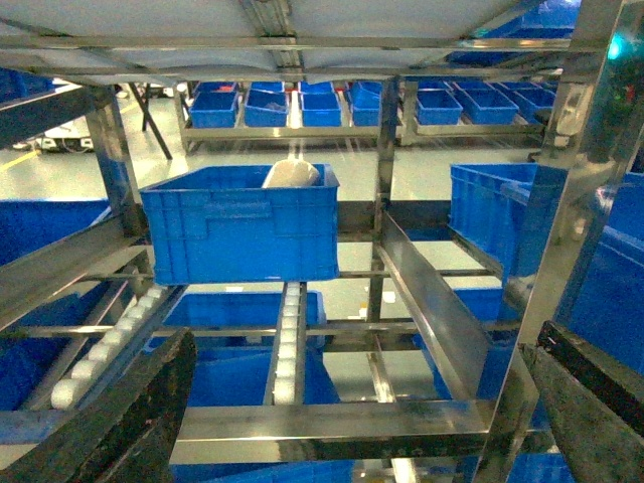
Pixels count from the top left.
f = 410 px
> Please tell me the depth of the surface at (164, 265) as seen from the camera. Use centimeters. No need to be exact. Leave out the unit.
67
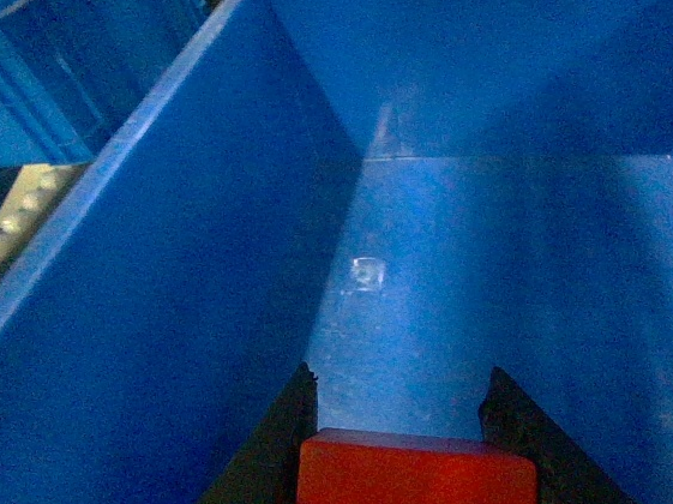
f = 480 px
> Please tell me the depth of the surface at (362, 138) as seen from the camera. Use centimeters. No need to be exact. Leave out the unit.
46
